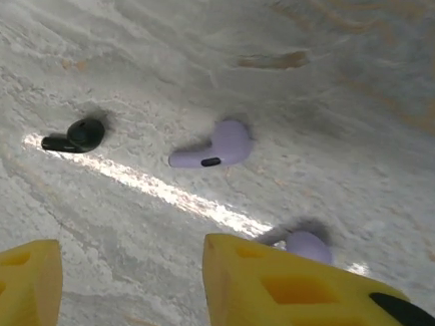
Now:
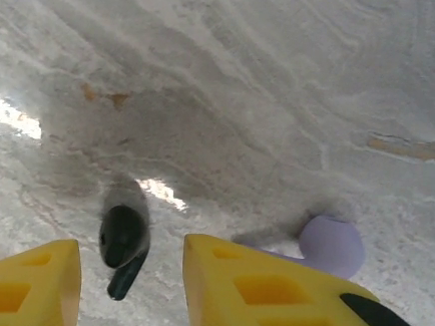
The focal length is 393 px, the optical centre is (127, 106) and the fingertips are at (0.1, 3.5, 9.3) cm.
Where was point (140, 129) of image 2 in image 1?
[96, 82]
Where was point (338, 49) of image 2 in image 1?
[196, 6]
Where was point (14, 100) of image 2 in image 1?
[29, 77]
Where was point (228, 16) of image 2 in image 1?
[127, 2]
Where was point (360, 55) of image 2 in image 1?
[211, 6]
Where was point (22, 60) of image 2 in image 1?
[29, 53]
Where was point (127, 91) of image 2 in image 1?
[84, 59]
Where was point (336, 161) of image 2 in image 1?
[222, 81]
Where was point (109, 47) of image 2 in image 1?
[70, 35]
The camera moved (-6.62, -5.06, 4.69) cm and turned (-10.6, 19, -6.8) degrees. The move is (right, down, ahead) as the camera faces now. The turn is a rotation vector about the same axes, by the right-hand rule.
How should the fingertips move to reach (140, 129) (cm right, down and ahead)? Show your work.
Match in image 1: (96, 82)
Lens distortion: small
Without the rotation = (96, 82) rotated by (10.6, -19, 6.8) degrees = (-39, -11)
Parallax in x = -39 - 140 = -179 px
Pixels from centre = -39 - 127 = -166 px
Depth = (focal length * move right - pixels from centre * move ahead) / parallax = (393 * (-6.62) - (-166) * 4.69) / (-179) = (-2601.66 - (-778.54)) / (-179) = -1823.12 / (-179) = 10.2 cm
Right of the camera = (x - centre x) * depth / focal length = (140 - 127) * 10.2 / 393 = 0.3 cm
Down from the camera = (y - centre y) * depth / focal length = (129 - 106) * 10.2 / 393 = 0.6 cm
From the fingertips = (right, down, depth) - fingertips = (0.3, 0.6, 10.2) - (0.1, 3.5, 9.3) = (0.2, -2.9, 0.9) cm
If I closed now, would that point be between the fingertips? no
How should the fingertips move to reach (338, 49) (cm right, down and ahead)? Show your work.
Match in image 1: (196, 6)
Lens distortion: small
Without the rotation = (196, 6) rotated by (10.6, -19, 6.8) degrees = (81, -74)
Parallax in x = 81 - 338 = -257 px
Pixels from centre = 81 - 127 = -46 px
Depth = (focal length * move right - pixels from centre * move ahead) / parallax = (393 * (-6.62) - (-46) * 4.69) / (-257) = (-2601.66 - (-215.74)) / (-257) = -2385.92 / (-257) = 9.3 cm
Right of the camera = (x - centre x) * depth / focal length = (338 - 127) * 9.3 / 393 = 5.0 cm
Down from the camera = (y - centre y) * depth / focal length = (49 - 106) * 9.3 / 393 = -1.3 cm
From the fingertips = (right, down, depth) - fingertips = (5.0, -1.3, 9.3) - (0.1, 3.5, 9.3) = (4.9, -4.8, 0.0) cm
If I closed now, would that point be between the fingertips? no
